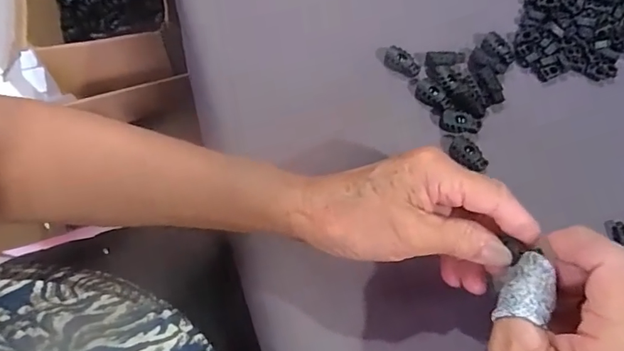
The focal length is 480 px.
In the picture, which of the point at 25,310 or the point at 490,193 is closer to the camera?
the point at 490,193

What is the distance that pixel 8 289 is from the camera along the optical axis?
0.30m

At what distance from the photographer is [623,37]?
0.38 meters

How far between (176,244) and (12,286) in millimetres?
208

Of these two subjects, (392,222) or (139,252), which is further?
(139,252)

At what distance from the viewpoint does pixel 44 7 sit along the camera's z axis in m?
1.03

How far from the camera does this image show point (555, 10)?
0.38m

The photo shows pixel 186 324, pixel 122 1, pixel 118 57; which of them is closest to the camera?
pixel 186 324

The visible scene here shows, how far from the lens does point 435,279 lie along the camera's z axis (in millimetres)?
306

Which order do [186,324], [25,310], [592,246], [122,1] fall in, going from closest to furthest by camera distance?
[592,246]
[25,310]
[186,324]
[122,1]

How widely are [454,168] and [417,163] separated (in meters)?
0.02

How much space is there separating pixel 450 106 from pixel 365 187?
0.13m

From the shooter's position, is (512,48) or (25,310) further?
(512,48)

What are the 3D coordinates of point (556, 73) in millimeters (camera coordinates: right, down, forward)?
(186, -77, 361)

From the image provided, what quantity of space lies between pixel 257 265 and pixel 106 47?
56.3cm

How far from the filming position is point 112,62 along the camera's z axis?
73.7 cm

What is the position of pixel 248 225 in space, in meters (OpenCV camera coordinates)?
(-0.038, 0.029, 0.280)

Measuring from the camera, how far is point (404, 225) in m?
0.25

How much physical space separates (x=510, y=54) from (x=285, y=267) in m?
0.24

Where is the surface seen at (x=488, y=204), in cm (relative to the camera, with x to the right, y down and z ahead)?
(9.6, 1.6, 25.9)

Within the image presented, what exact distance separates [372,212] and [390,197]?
0.042 ft

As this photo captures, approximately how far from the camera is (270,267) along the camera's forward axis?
30.4cm

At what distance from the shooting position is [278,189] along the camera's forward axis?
26.7cm
